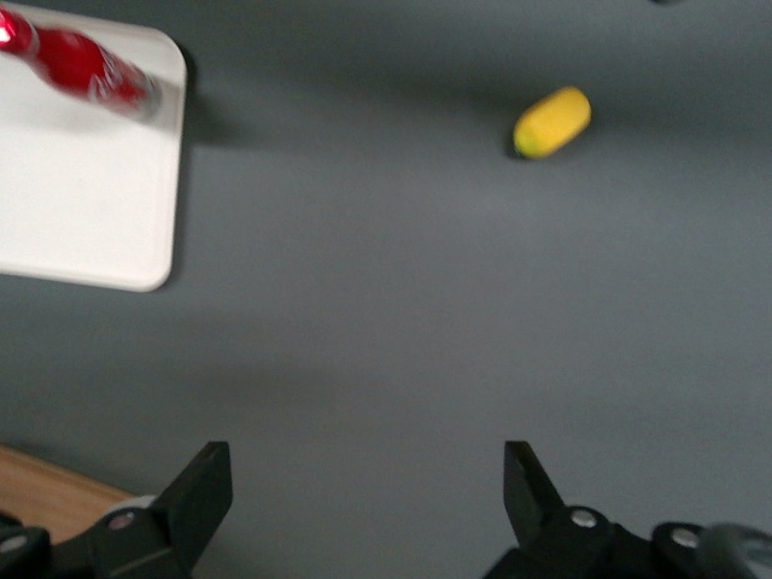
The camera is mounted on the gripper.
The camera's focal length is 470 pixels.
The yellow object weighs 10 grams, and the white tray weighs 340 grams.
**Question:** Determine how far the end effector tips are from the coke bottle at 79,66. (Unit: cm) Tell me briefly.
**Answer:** 38.4 centimetres from the fingertips.

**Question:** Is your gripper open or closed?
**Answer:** Your gripper is open.

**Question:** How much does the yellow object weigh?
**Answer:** The yellow object weighs 10 grams.

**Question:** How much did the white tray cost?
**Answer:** I can't tell the white tray's price from the photo.

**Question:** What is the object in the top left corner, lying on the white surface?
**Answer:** A red bottle

